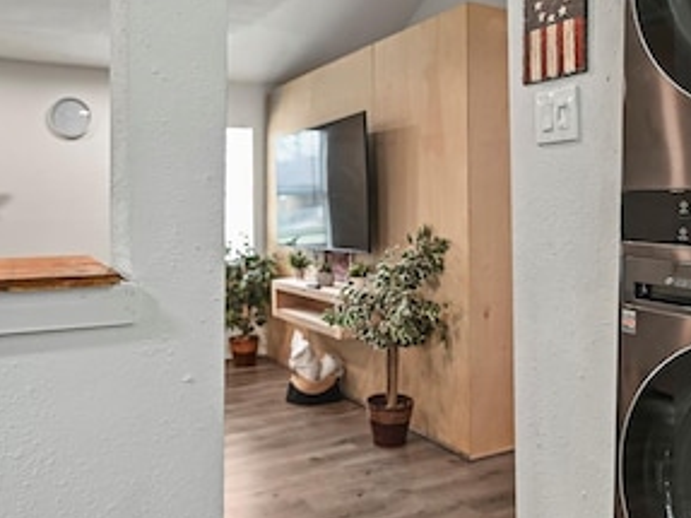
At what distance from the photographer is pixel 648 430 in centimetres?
124

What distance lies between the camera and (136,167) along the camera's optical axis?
1071 millimetres

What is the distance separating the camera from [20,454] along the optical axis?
1053 millimetres

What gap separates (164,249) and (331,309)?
298 cm

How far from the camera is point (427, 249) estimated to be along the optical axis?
3181 millimetres

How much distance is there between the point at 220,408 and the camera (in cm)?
117

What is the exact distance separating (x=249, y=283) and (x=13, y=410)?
3.71 metres

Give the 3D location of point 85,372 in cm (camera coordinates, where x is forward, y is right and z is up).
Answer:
(108, -41, -18)

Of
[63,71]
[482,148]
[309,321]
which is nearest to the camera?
[482,148]

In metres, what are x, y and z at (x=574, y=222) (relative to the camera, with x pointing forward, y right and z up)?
(1.53, 0.53, 0.09)

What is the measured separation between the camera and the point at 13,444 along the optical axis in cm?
105

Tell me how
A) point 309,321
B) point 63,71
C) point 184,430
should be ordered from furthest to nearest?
point 63,71 → point 309,321 → point 184,430

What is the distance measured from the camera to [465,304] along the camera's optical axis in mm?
3057

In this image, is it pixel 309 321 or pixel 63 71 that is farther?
pixel 63 71

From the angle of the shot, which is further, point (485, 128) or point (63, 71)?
point (63, 71)

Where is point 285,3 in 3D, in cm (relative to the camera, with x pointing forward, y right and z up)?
(381, -35, 150)

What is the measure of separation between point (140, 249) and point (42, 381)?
0.82ft

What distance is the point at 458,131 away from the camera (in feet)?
9.96

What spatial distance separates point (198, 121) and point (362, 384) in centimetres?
292

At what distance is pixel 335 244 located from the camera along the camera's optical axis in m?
3.99

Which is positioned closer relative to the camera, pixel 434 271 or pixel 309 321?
pixel 434 271

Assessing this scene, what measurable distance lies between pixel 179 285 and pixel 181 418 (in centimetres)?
22

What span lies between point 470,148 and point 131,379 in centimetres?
222
